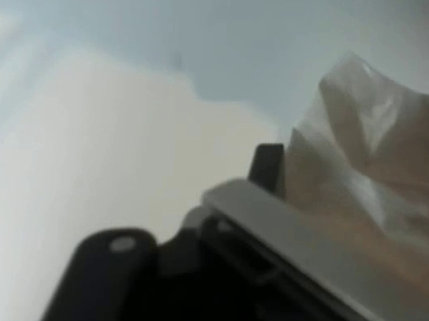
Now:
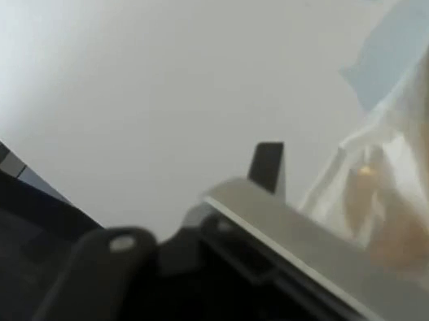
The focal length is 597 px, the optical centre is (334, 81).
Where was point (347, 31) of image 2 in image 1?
hidden
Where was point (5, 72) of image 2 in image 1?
out of view
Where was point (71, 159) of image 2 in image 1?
out of view
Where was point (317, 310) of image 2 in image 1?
on the gripper
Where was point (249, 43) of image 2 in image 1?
hidden
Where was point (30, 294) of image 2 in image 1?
out of view
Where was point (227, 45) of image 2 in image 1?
hidden
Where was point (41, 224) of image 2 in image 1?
out of view
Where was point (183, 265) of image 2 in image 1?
on the gripper
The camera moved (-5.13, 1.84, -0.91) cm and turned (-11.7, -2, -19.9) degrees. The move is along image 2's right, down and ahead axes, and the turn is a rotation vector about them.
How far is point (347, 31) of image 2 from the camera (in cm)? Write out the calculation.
In image 1: hidden, so can't triangulate
Estimated depth ≈ 24.7 cm
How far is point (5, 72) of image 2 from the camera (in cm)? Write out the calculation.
In image 1: out of view, so can't triangulate
Estimated depth ≈ 37.1 cm
